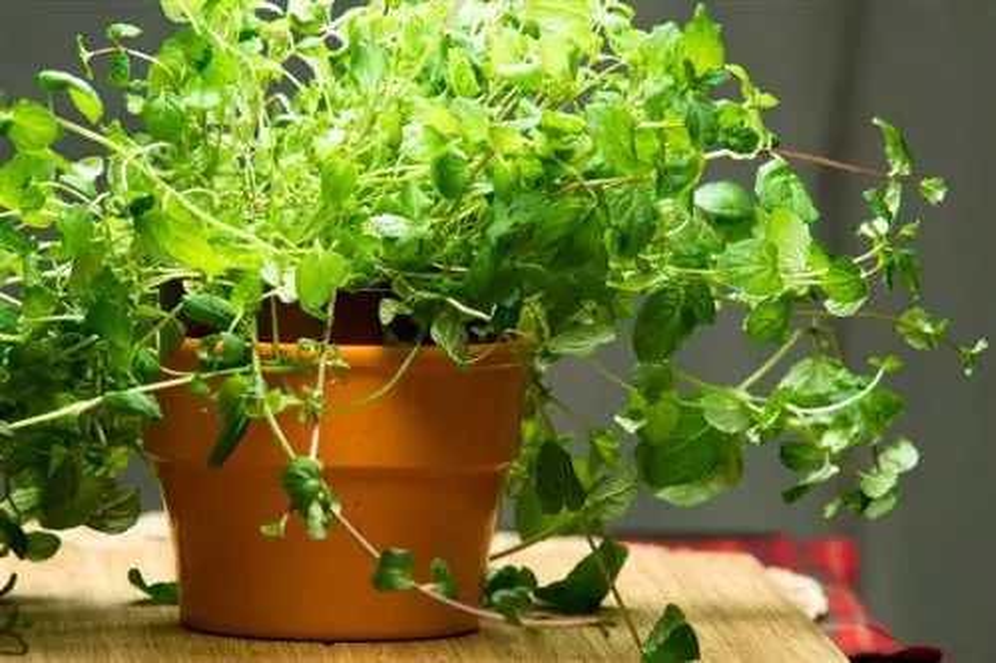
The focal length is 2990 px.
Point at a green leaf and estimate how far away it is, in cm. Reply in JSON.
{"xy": [690, 460], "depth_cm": 116.5}
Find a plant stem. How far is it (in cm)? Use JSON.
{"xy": [459, 604], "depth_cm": 103.1}
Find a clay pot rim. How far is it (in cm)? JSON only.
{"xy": [401, 355], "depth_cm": 115.7}
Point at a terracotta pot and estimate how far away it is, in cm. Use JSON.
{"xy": [377, 480], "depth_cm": 117.1}
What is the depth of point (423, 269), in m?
1.155
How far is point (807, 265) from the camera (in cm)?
112.2
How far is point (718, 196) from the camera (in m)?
1.154
